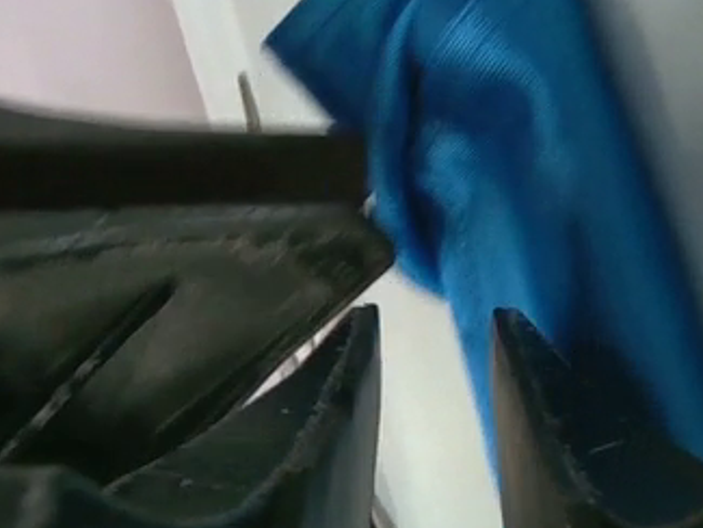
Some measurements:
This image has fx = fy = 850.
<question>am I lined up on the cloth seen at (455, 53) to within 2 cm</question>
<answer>No.</answer>
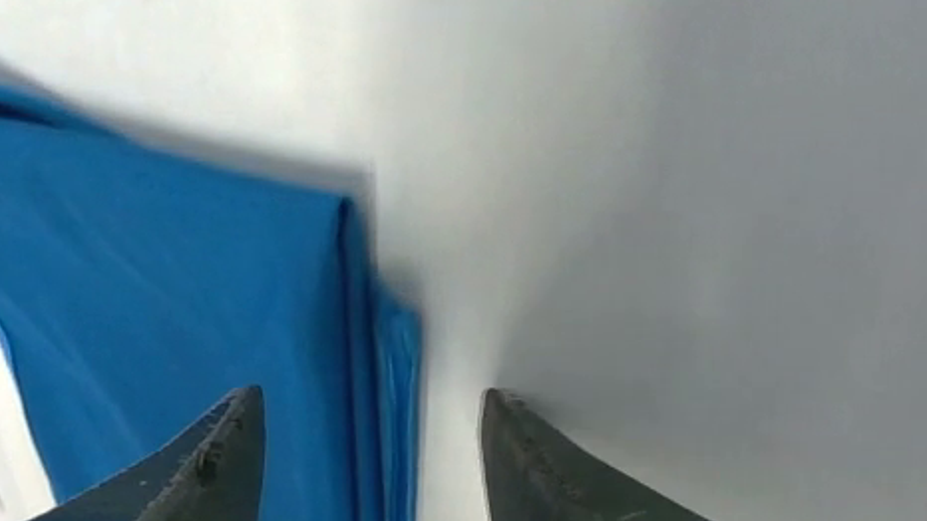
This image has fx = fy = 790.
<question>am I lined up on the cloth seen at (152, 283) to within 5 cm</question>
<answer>No.</answer>
